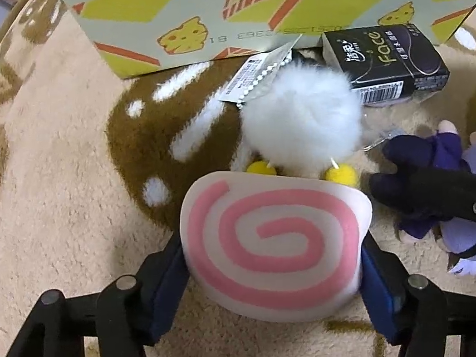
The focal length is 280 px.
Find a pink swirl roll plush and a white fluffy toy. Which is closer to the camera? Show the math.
Pink swirl roll plush: at (271, 248), depth ≈ 9.1 cm
White fluffy toy: at (304, 125), depth ≈ 12.0 cm
Comparison: 9.1 < 12.0
Answer: pink swirl roll plush
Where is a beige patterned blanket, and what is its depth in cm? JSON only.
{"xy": [75, 166], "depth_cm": 14.1}
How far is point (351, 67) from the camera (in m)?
0.133
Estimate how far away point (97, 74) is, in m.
0.161
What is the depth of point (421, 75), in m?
0.129
